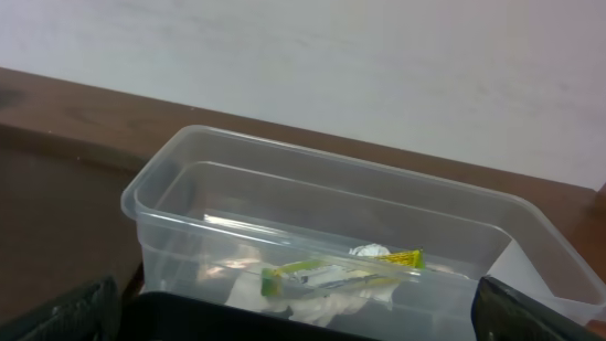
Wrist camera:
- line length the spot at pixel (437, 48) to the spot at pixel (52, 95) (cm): 60
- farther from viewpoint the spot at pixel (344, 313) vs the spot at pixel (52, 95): spot at pixel (52, 95)
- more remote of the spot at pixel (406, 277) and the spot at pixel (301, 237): spot at pixel (301, 237)
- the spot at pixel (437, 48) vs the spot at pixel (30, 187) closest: spot at pixel (30, 187)
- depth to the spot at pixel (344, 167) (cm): 32
